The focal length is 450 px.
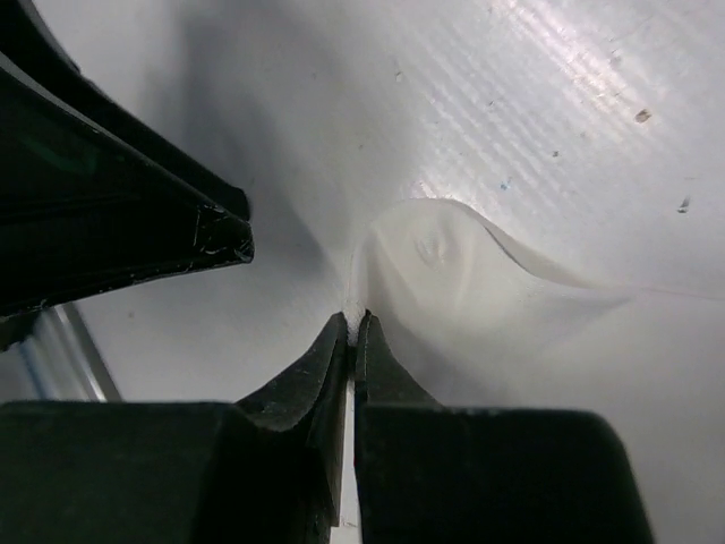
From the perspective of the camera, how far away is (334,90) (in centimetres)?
16.3

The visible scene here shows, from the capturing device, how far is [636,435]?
12.4 cm

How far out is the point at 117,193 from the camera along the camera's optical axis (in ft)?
0.404

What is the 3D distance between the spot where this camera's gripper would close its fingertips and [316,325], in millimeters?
36

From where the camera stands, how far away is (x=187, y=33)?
20.0 centimetres

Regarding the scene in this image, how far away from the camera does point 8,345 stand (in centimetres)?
32.0

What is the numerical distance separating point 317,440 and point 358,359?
47mm

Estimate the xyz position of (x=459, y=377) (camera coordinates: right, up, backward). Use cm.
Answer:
(2.9, -3.6, -14.9)

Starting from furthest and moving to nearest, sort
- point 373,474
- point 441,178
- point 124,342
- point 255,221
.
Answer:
point 124,342
point 255,221
point 441,178
point 373,474

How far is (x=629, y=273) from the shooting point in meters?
0.121

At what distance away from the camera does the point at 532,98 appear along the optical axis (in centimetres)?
12.9

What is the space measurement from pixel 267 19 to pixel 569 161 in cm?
12.9

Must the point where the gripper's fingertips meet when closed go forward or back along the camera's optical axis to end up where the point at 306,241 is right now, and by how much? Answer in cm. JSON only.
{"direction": "forward", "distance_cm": 2.9}

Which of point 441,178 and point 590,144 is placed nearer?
point 590,144

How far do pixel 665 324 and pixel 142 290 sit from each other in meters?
0.238

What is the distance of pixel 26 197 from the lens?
0.374 feet

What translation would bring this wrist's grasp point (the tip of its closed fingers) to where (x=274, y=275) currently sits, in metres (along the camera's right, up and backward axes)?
(-0.036, 0.016, -0.040)

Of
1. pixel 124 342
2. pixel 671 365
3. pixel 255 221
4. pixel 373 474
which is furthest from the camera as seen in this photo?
pixel 124 342

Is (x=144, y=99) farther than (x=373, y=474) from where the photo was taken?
Yes

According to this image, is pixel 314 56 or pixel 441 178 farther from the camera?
pixel 314 56

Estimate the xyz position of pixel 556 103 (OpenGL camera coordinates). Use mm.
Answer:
(53, 47, -126)

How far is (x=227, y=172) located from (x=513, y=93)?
12.5cm

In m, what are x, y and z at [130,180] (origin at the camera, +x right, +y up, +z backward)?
(-0.068, 0.025, -0.124)

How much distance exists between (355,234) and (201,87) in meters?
0.105

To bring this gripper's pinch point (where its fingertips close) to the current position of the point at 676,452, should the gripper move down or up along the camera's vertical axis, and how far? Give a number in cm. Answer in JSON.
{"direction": "down", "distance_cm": 3.1}

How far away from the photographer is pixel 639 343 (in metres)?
0.122

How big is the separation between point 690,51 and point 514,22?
0.150 feet
